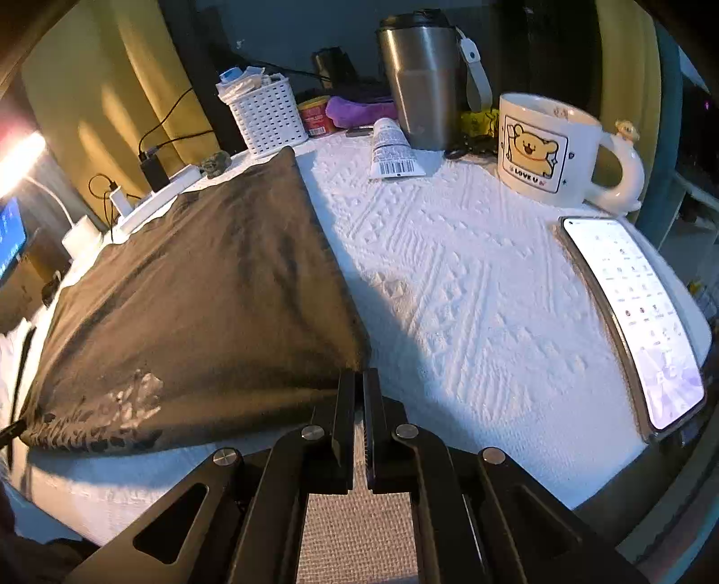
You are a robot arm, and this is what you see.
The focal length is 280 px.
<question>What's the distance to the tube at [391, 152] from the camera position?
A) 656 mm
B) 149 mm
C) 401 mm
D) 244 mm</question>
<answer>D</answer>
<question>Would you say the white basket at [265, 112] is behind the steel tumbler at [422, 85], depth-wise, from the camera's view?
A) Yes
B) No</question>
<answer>A</answer>
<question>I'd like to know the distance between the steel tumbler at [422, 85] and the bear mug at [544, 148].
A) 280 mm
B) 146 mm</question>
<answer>B</answer>
